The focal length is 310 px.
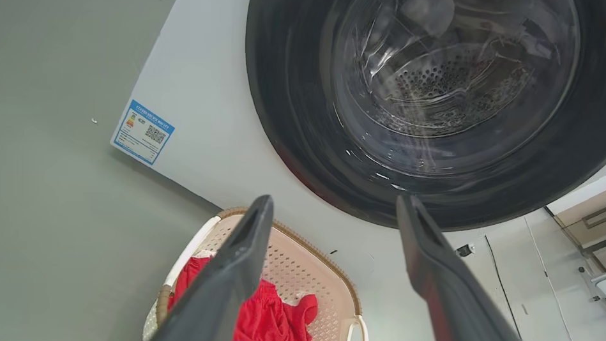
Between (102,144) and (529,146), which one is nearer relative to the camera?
(529,146)

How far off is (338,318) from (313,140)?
31.1 centimetres

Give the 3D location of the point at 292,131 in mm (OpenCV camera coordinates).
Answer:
(-12, -52, 429)

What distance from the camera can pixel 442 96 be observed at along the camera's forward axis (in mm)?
442

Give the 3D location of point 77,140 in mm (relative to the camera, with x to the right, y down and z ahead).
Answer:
(-371, -48, 544)

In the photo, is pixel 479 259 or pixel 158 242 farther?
pixel 479 259

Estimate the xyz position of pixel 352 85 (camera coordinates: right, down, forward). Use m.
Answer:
(0.069, -0.116, 0.430)

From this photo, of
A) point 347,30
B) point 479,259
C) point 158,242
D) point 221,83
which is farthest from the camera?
point 479,259

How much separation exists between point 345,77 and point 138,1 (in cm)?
70.1

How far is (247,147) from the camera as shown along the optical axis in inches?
19.44

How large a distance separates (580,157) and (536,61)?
145mm

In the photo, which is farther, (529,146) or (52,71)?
(52,71)

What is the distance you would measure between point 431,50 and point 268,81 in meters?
0.218

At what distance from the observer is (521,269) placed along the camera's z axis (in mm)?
1624

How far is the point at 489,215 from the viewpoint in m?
0.460

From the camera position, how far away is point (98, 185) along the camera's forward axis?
52.4cm

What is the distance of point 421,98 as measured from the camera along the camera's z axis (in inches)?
17.71

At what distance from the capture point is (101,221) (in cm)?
49.4

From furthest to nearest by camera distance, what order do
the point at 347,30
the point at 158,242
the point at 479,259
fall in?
the point at 479,259 → the point at 158,242 → the point at 347,30

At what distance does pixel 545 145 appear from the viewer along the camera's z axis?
1.293ft

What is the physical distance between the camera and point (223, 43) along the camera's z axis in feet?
1.333

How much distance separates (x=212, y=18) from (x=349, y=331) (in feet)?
1.606

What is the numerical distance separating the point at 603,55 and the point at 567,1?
0.246 feet
